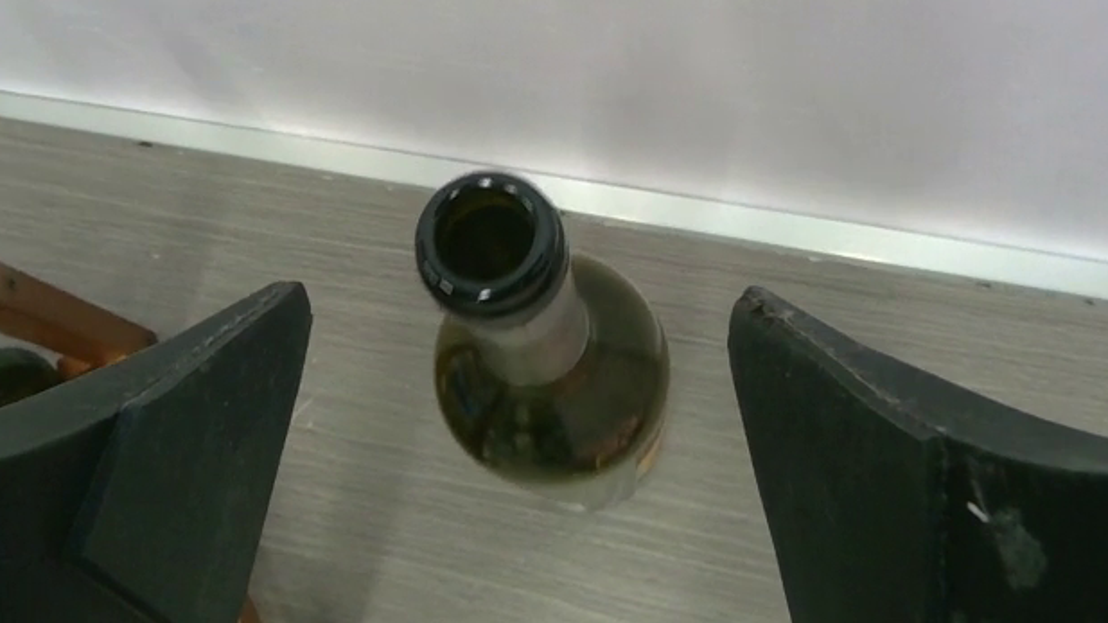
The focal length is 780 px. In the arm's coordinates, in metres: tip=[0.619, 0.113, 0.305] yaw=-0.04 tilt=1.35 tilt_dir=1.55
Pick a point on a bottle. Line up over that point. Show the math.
Bottle: pixel (550, 340)
Spot straight below the gripper: (512, 299)
Gap right in the picture ≈ 0.006 m
Gap up in the picture ≈ -0.001 m
Picture right, in the arm's axes = (cos(yaw), sin(yaw)) = (cos(-0.04), sin(-0.04)) = (0.999, -0.040)
Picture up, in the arm's axes = (-sin(yaw), cos(yaw)) = (0.040, 0.999)
Move = gap right × picture right + gap up × picture up = 0.006 × (0.999, -0.040) + (-0.001) × (0.040, 0.999) = (0.006, -0.001) m
Goal = tip + move = (0.619, 0.113) + (0.006, -0.001) = (0.625, 0.112) m
Distance to move = √(0.006² + (-0.001)²) = 0.006 m
Lined up before the move (within 0.02 m)? 0.006 < 0.02, so yes
